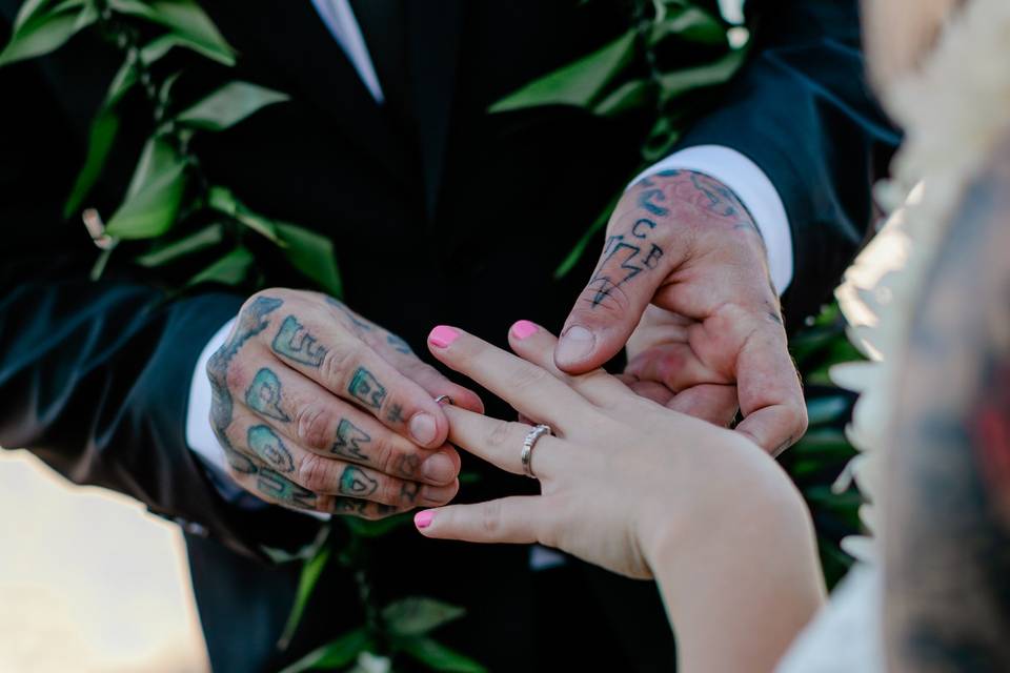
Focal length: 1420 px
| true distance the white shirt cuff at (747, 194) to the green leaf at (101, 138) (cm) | 33.2 |
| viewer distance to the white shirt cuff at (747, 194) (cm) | 69.9 |
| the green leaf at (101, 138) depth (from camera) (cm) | 73.7 |
